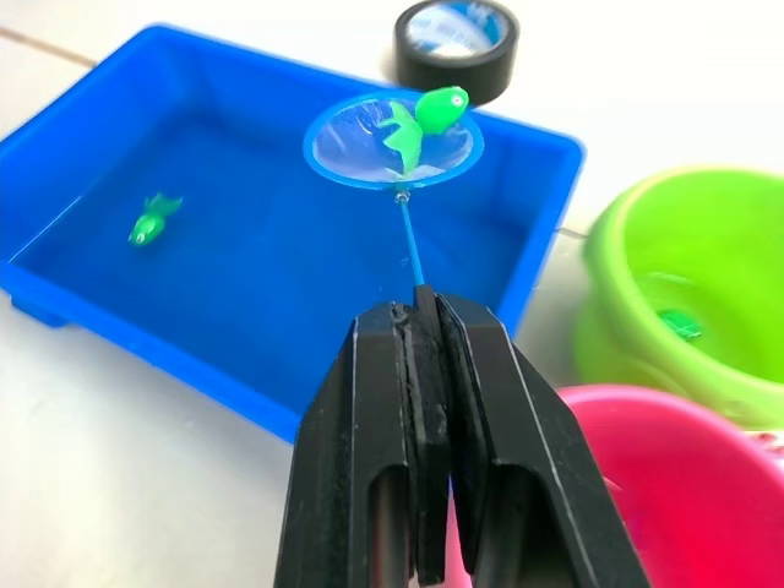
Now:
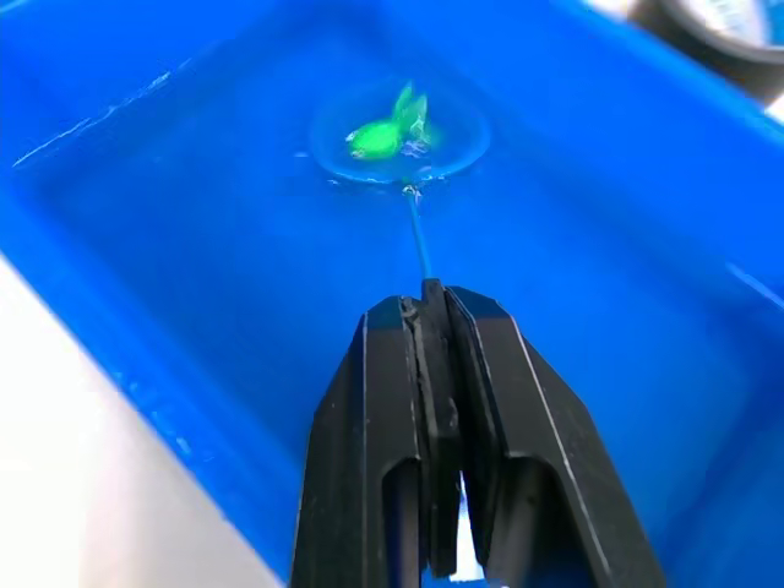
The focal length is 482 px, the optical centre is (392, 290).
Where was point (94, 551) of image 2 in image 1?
[144, 489]
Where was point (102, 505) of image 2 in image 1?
[141, 462]
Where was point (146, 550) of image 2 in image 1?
[177, 478]
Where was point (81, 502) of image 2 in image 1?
[127, 464]
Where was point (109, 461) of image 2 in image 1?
[139, 435]
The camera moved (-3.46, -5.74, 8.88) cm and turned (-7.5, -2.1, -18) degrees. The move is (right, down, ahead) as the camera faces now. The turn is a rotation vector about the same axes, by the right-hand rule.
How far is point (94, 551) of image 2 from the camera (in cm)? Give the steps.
Same point in image 1: (144, 489)
Lens distortion: small
Corrected for the turn = (144, 489) rotated by (7.5, 2.1, 18) degrees = (136, 339)
Disparity in y = 339 - 551 = -212 px
Pixels from centre = 339 - 290 = 49 px
Depth = (focal length * move down - pixels from centre * move ahead) / disparity = (482 * (-5.74) - 49 * 8.88) / (-212) = (-2766.68 - 435.12) / (-212) = -3201.8 / (-212) = 15.1 cm
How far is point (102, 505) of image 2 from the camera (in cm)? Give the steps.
Same point in image 1: (141, 462)
Lens distortion: small
Corrected for the turn = (141, 462) rotated by (7.5, 2.1, 18) degrees = (140, 314)
Disparity in y = 314 - 505 = -191 px
Pixels from centre = 314 - 290 = 24 px
Depth = (focal length * move down - pixels from centre * move ahead) / disparity = (482 * (-5.74) - 24 * 8.88) / (-191) = (-2766.68 - 213.12) / (-191) = -2979.8 / (-191) = 15.6 cm
